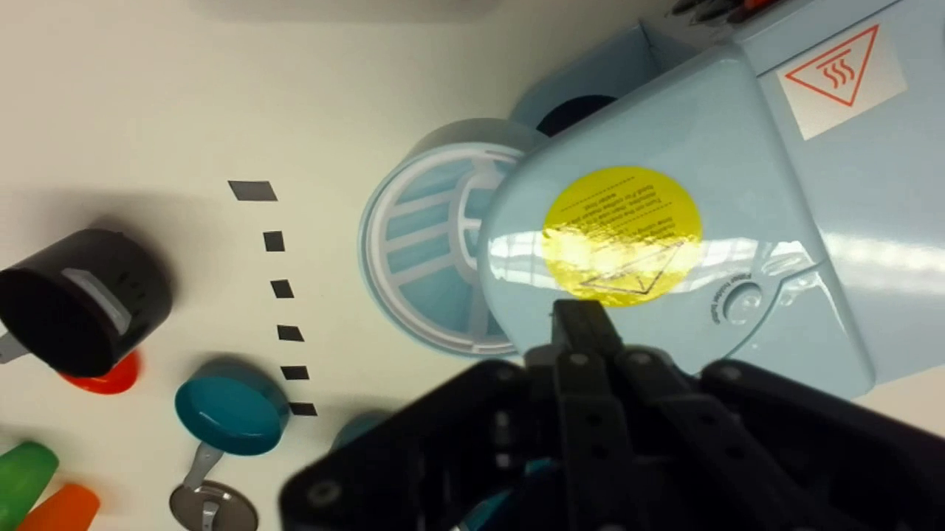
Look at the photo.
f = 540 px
How far does the camera sit from the glossy cover?
21.4 centimeters
Looking at the yellow label, how wide is it?
6.4 centimeters
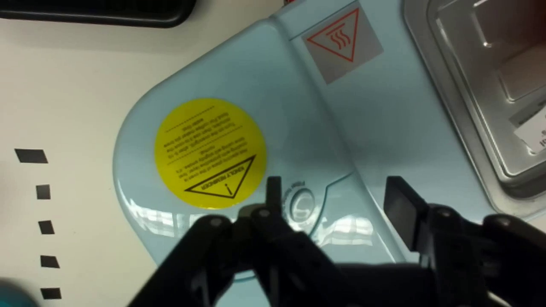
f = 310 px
How far does the camera sit from the round yellow sticker?
17.6 centimeters
Looking at the round yellow sticker, how wide is it?
6.4 centimeters
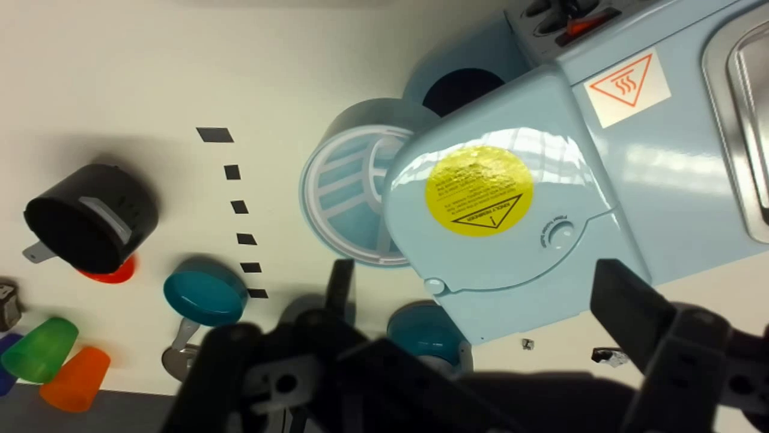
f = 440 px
How far does the camera sit from the round button?
27.7 centimeters
Looking at the yellow sticker, how wide is it?
6.4 centimeters
